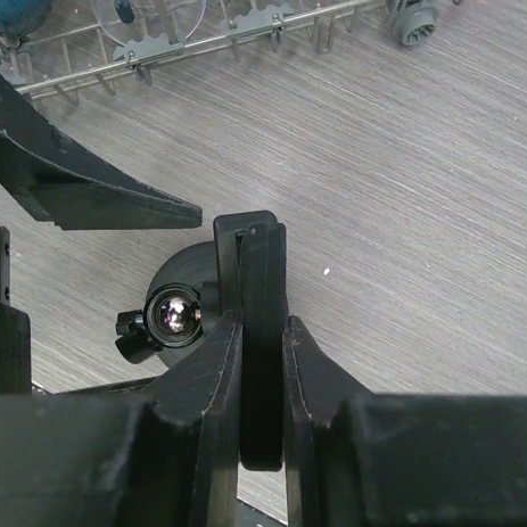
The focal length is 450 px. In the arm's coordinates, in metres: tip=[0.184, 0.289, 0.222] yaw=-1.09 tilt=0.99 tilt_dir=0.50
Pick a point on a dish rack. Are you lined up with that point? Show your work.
Dish rack: at (72, 36)
Where the gripper would land if lowered straight down: (262, 326)
Gap right in the picture ≈ -0.166 m
Gap up in the picture ≈ 0.230 m
Picture right, in the arm's axes = (cos(yaw), sin(yaw)) = (cos(-1.09), sin(-1.09)) = (0.462, -0.887)
Picture up, in the arm's axes = (-sin(yaw), cos(yaw)) = (0.887, 0.462)
Move = gap right * picture right + gap up * picture up = -0.166 * (0.462, -0.887) + 0.230 * (0.887, 0.462) = (0.127, 0.254) m
New position = tip + move = (0.184, 0.289) + (0.127, 0.254) = (0.311, 0.543) m
Length of the move = sqrt(0.127^2 + 0.254^2) = 0.284 m
Lined up (within 0.02 m)? 0.284 >= 0.02, so no
